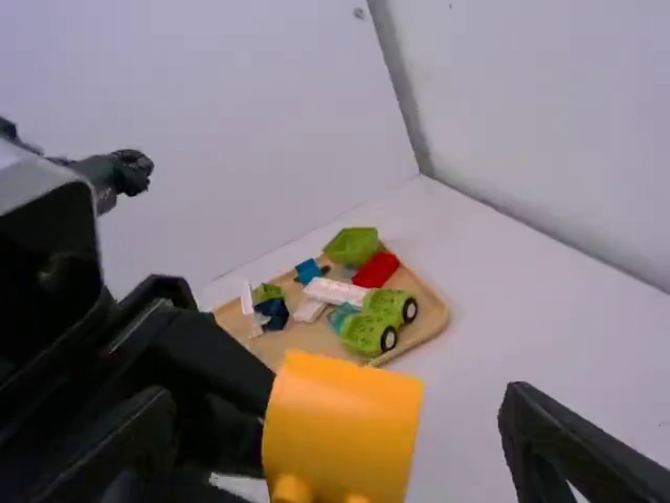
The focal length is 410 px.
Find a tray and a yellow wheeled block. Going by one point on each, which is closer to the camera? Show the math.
Tray: pixel (312, 337), depth ≈ 52.3 cm
Yellow wheeled block: pixel (340, 418), depth ≈ 8.4 cm
Depths: 8.4 < 52.3
Closer: yellow wheeled block
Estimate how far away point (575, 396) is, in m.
0.336
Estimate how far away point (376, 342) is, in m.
0.440
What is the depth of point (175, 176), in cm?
69.1
